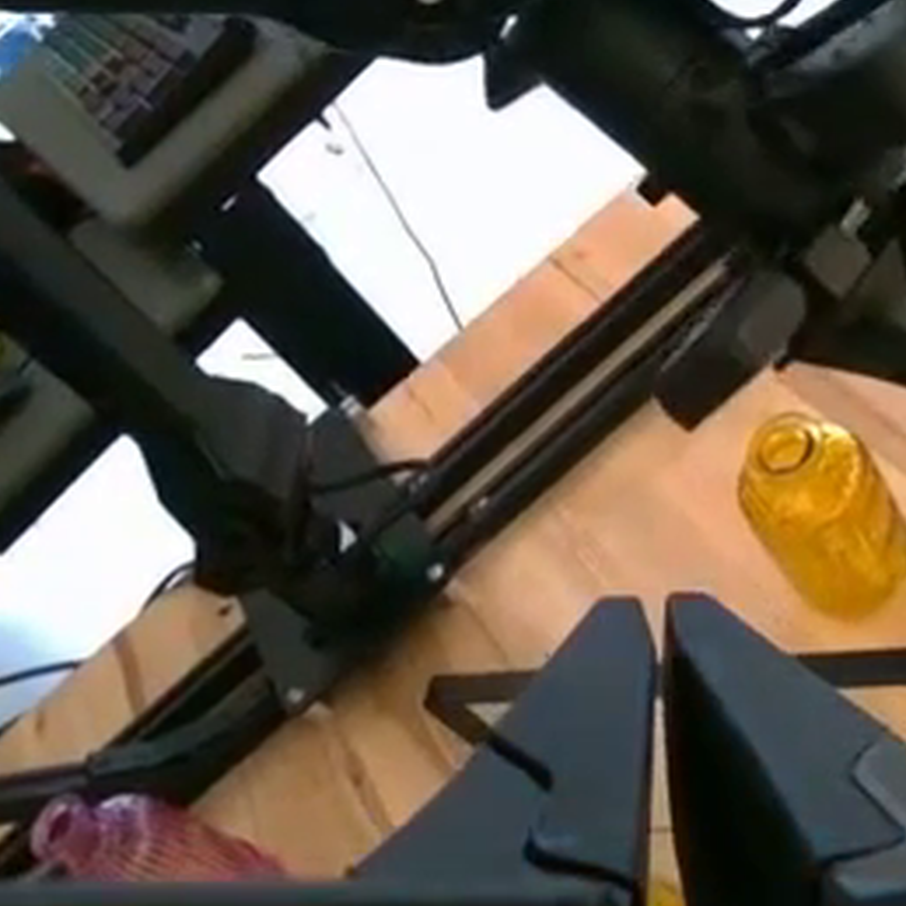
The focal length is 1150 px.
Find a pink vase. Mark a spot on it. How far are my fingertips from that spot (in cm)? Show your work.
Where the fingertips would meet: at (654, 645), depth ≈ 10.9 cm
Pink vase: at (127, 837), depth ≈ 54.2 cm
Ahead = object depth - fingertip depth = 54.2 - 10.9 = 43.3 cm
Right of the fingertips ≈ -20.9 cm
Down from the fingertips ≈ 16.6 cm
Total distance = sqrt(ahead^2 + right^2 + down^2) = sqrt(43.3^2 + (-20.9)^2 + 16.6^2) = 50.9 cm
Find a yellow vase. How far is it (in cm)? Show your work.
Location: (820, 512)
Edge pixels: (769, 552), (880, 472)
Apparent size = sqrt((880 - 769)^2 + (552 - 472)^2) = 137 px
True size ≈ 6.0 cm
Distance from the camera = focal length * true size / apparent size = 1150 * 6.0 / 137 = 50.4 cm
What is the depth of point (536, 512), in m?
0.674
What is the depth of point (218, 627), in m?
0.755
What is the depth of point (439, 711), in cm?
39.5
